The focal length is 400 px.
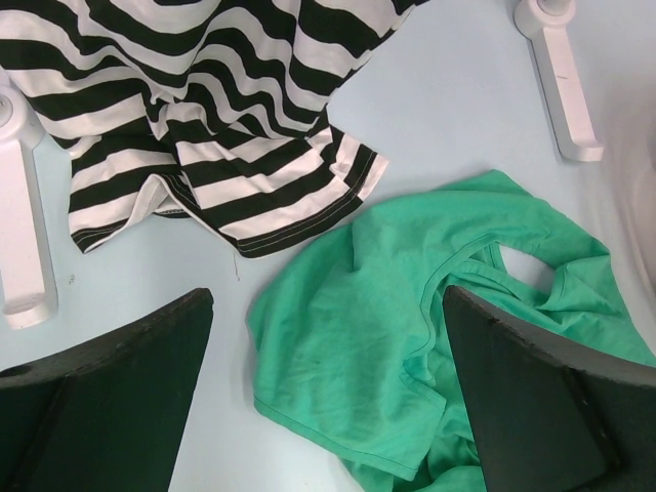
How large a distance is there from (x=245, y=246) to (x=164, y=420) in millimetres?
251

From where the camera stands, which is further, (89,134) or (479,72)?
(479,72)

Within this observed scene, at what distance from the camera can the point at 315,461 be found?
33.4 cm

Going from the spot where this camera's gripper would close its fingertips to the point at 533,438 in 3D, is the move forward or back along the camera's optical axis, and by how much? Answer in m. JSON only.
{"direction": "back", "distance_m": 0.064}

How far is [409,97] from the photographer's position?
0.42 m

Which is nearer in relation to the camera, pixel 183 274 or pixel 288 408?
pixel 288 408

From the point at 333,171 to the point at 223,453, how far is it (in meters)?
0.26

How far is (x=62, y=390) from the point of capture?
0.07 meters

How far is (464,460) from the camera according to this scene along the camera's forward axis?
1.081 feet

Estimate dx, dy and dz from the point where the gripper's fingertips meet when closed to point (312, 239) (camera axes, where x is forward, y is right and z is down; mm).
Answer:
(222, -16, -27)

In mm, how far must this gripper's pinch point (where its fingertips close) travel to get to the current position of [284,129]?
180

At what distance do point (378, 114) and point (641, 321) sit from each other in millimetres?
335

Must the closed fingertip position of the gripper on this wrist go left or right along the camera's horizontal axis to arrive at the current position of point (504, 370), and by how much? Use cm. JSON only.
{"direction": "right", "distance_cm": 4.5}

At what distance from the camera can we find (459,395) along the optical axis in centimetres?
32.9

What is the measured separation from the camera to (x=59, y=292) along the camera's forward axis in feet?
1.11

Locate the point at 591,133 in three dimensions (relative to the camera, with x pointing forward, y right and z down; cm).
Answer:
(41.5, 27.2, -12.1)

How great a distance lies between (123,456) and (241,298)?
0.27m

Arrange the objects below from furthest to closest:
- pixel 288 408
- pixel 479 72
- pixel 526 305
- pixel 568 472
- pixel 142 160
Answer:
pixel 479 72 > pixel 526 305 > pixel 142 160 > pixel 288 408 > pixel 568 472

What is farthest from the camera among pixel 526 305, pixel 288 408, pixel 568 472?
pixel 526 305

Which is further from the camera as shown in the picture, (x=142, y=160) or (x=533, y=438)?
(x=142, y=160)

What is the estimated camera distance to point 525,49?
1.483 feet

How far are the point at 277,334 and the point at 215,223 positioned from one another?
0.354ft

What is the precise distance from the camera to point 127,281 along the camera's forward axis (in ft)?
1.14

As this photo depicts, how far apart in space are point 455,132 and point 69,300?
39.8cm

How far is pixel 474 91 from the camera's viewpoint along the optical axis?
431 millimetres

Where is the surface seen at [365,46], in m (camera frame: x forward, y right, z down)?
(0.194, 0.017, -0.099)

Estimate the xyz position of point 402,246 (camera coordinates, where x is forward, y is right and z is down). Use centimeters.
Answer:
(34.9, 6.2, -0.2)
